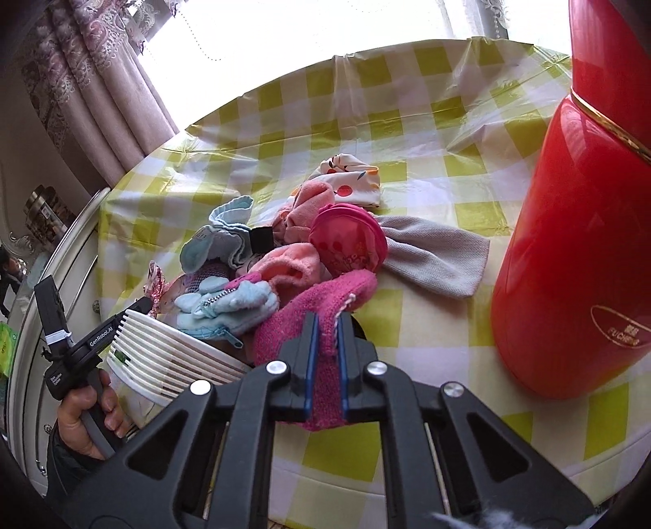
<question>Let me know the depth of the white basket. Measure in cm. Roughly is fine.</question>
<answer>About 11 centimeters</answer>
<question>Relative to the camera, is the surface at (x=424, y=176) nearer than the surface at (x=509, y=324)? Reply YES or NO.</question>
<answer>NO</answer>
<question>Give me the depth of the round dark pink pouch. Measure in cm. Roughly is fine.</question>
<answer>About 21 centimeters</answer>
<question>Which of the surface at (x=176, y=227) and the grey cloth is at the front, depth-wise?</question>
<answer>The grey cloth</answer>
<question>Which object, the surface at (x=183, y=202) or the surface at (x=517, y=115), has more distance to the camera?</question>
<answer>The surface at (x=183, y=202)</answer>
<question>Locate a dark pink fuzzy cloth with one point.</question>
<answer>(x=322, y=309)</answer>
